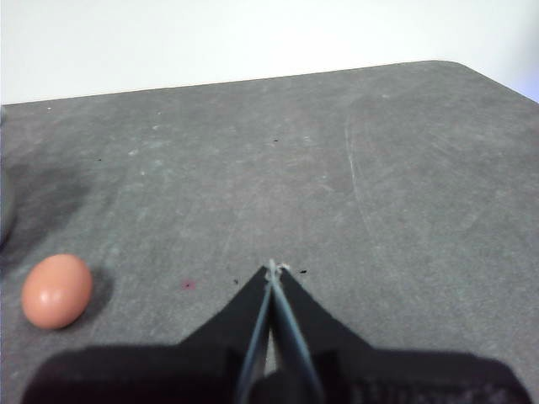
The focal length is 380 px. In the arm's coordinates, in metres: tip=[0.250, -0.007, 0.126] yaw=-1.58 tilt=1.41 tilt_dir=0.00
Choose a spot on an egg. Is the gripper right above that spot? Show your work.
Egg: pixel (57, 289)
Going straight down, the gripper lands: below the picture
Gap right in the picture: about -0.148 m
Gap up in the picture: about 0.084 m
Picture right, in the arm's axes = (cos(yaw), sin(yaw)) = (cos(-1.58), sin(-1.58)) = (-0.009, -1.000)
Picture up, in the arm's axes = (-sin(yaw), cos(yaw)) = (1.000, -0.009)
Move = gap right * picture right + gap up * picture up = -0.148 * (-0.009, -1.000) + 0.084 * (1.000, -0.009) = (0.085, 0.147) m
Goal = tip + move = (0.250, -0.007) + (0.085, 0.147) = (0.335, 0.140) m
Distance to move = sqrt(0.085^2 + 0.147^2) = 0.170 m
Lined up (within 0.02 m)? 0.170 >= 0.02, so no
